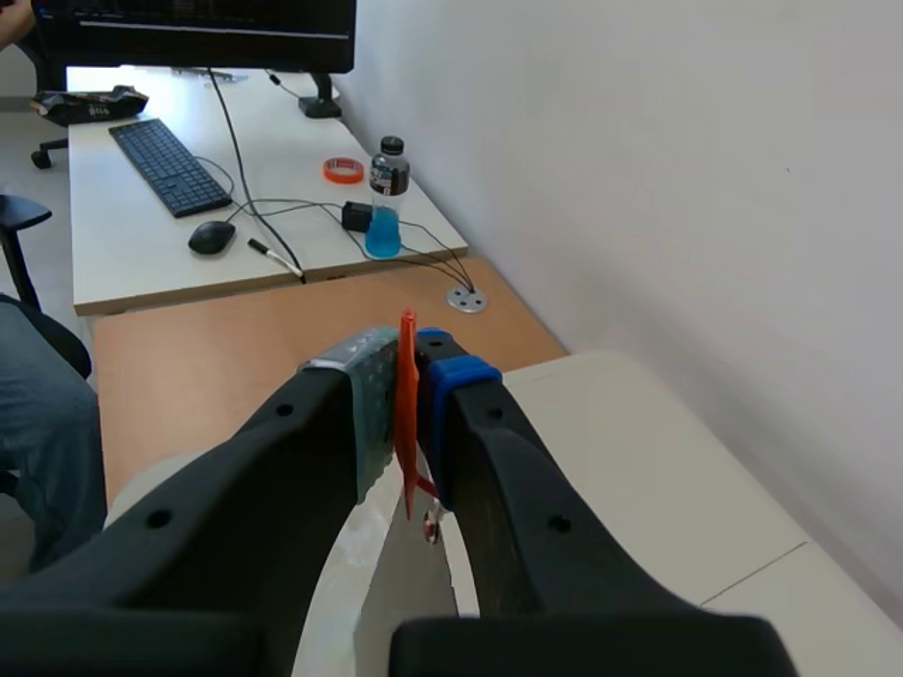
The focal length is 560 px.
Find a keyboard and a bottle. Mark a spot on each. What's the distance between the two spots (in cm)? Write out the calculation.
Keyboard: at (164, 162), depth ≈ 116.8 cm
Bottle: at (390, 169), depth ≈ 94.9 cm
Difference in the image plane ≈ 51.8 cm
Depth difference = 116.8 - 94.9 = 21.9 cm
Total distance = sqrt(difference in the image plane^2 + depth difference^2) = sqrt(51.8^2 + 21.9^2) = 56.2 cm
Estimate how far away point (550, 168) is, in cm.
90.9
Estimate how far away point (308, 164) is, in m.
1.289
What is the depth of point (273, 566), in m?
0.080
